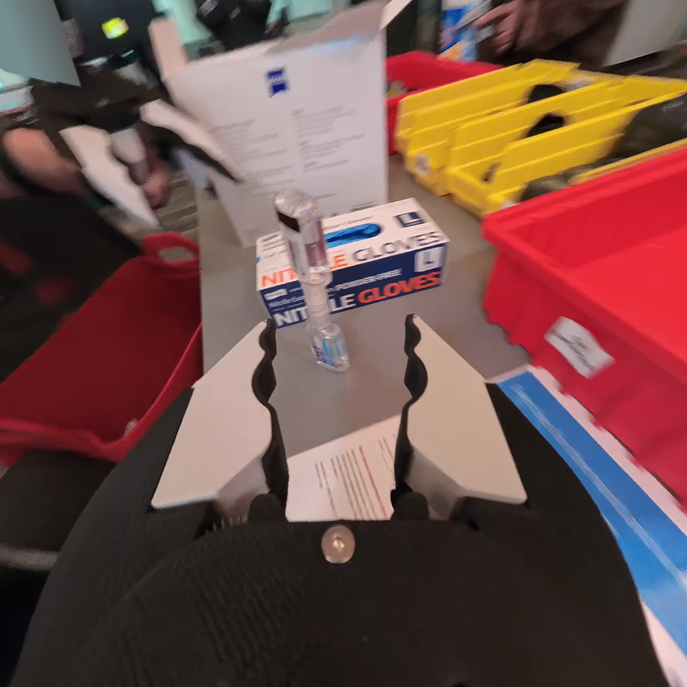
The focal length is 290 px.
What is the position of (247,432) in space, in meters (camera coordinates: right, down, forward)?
(-0.025, 0.023, 0.075)

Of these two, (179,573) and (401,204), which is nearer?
(179,573)

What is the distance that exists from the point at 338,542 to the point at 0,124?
0.458 meters

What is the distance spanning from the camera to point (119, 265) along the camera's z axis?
0.627 meters

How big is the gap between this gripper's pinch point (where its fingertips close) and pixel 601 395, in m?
0.209

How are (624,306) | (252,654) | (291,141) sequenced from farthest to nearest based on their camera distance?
(291,141), (624,306), (252,654)

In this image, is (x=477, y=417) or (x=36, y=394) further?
(x=36, y=394)

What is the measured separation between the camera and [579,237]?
291mm

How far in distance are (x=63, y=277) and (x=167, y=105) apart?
466 mm

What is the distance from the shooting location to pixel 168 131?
0.872 ft

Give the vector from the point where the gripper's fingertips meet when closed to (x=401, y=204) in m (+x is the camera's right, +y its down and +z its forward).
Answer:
(0.077, -0.168, 0.222)

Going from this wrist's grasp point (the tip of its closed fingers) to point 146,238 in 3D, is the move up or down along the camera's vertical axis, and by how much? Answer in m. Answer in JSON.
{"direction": "up", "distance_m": 0.197}

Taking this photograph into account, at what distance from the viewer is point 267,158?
1.264 ft

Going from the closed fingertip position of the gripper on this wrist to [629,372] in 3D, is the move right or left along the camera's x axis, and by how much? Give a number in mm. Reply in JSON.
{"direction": "right", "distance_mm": 185}

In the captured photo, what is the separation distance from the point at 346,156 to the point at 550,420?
0.392 meters

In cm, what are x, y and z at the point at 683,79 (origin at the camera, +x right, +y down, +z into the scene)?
(309.1, -240.1, 262.3)

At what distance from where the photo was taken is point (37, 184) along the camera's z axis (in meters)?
0.292

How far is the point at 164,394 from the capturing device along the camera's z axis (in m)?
0.355

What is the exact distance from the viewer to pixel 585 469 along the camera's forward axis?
0.691 ft

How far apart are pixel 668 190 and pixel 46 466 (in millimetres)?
766

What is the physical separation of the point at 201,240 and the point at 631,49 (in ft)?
17.015

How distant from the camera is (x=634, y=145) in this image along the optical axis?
344 mm

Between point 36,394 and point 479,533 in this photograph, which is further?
point 36,394

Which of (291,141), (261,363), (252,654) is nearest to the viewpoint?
(252,654)

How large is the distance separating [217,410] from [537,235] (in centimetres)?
31.4

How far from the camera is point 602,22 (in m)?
0.687

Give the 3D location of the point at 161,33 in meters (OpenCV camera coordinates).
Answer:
(-0.204, -0.348, 0.324)
